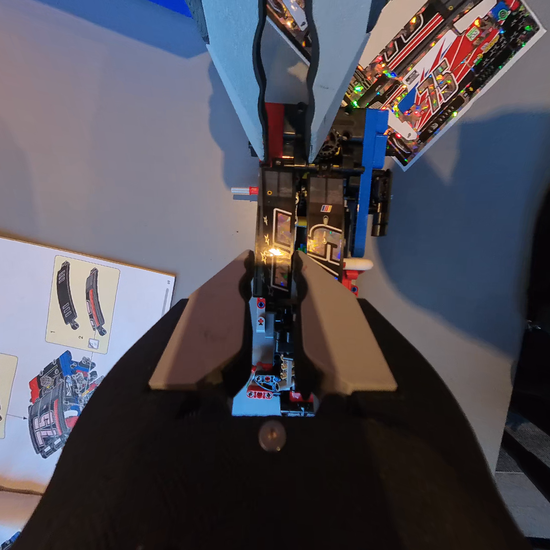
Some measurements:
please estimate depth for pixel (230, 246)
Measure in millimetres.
About 215 mm

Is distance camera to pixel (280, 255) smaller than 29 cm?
Yes

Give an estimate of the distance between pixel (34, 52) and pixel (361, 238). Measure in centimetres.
About 30.6 cm

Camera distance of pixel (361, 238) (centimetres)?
About 16.5 cm

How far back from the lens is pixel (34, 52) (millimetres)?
About 191 mm

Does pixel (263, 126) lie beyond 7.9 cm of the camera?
Yes

